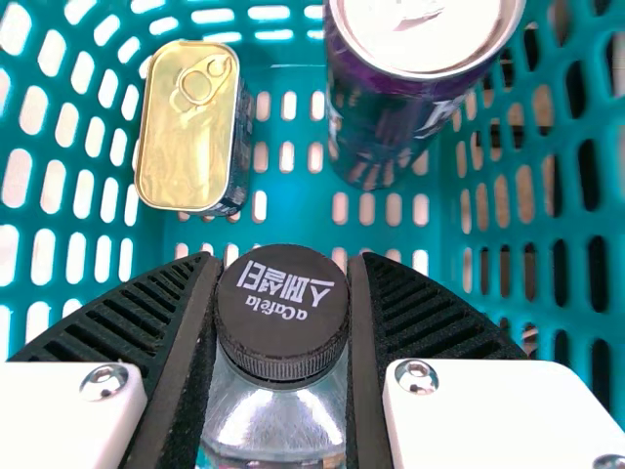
Query: Is the spot at column 279, row 343 nearer the camera than the spot at column 63, row 369, or is it the reverse? Tell me briefly.
Result: That's the spot at column 63, row 369.
Query: Distance of the spot at column 58, row 385 from the lens, in centimetres? Tell me briefly.
Result: I'd say 6.4 centimetres.
Query: Give the depth of the spot at column 524, row 51 relative to the camera. (Unit: centimetres) Tell me briefly.
Result: I'd estimate 16.8 centimetres.
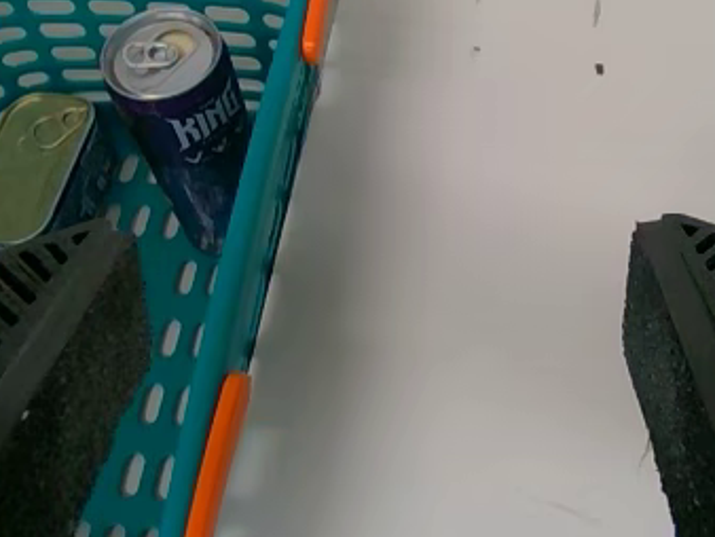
Query: Is the spot at column 130, row 193 nearer the camera than the spot at column 390, row 201, or is it the reverse? Tell me briefly.
Result: That's the spot at column 390, row 201.
Query: Distance of the spot at column 512, row 104 from the lens, in centimetres? Tell me briefly.
Result: I'd say 36.3 centimetres.
Query: Give the depth of the spot at column 206, row 328 relative to the camera. (Unit: centimetres) Tell me briefly.
Result: I'd estimate 25.5 centimetres.
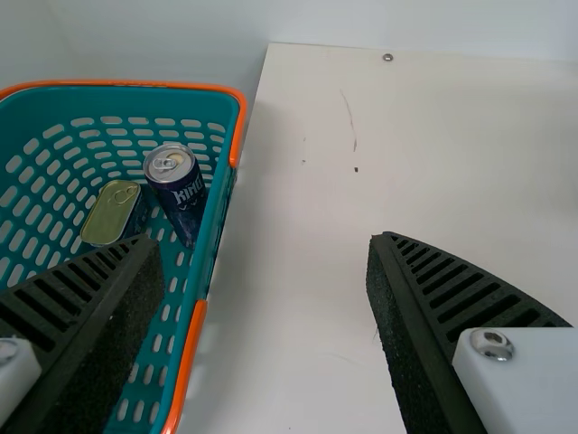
Query: Is the spot at column 251, row 371 nearer the camera than the spot at column 38, row 353, or is it the reverse? Tell me briefly.
Result: That's the spot at column 38, row 353.
Query: Distance of the spot at column 534, row 137 from the lens, in centimetres? Tell me briefly.
Result: I'd say 40.8 centimetres.
Query: Give the depth of the spot at column 199, row 211 relative to the camera. (Unit: centimetres) Tell me briefly.
Result: I'd estimate 41.3 centimetres.
